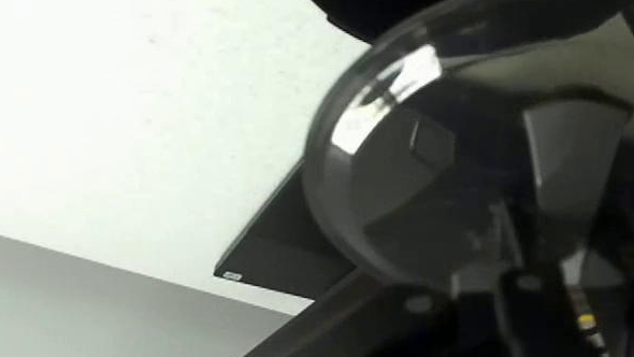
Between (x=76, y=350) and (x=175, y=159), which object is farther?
(x=76, y=350)

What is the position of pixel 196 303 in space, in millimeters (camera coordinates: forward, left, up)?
(846, 123, -130)

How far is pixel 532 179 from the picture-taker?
15.5 cm

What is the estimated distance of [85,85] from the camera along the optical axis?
19.09 inches

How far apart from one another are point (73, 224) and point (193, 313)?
200 mm

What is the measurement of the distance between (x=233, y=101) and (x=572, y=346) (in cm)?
39.2

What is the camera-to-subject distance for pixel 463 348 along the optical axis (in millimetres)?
120

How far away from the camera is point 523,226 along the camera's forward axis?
0.494ft

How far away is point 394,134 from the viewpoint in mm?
157

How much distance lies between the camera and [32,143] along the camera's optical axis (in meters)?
0.560

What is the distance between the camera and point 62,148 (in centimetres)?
56.4

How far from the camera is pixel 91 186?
61.4 cm

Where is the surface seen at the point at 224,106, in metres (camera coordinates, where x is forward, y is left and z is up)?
(0.487, 0.055, 0.044)

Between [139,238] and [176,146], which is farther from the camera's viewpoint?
[139,238]

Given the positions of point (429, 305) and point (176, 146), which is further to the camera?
point (176, 146)

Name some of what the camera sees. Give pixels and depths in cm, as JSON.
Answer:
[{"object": "lid", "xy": [566, 130], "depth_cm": 14.3}]

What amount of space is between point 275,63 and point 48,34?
12.1 centimetres

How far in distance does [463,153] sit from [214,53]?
300 millimetres
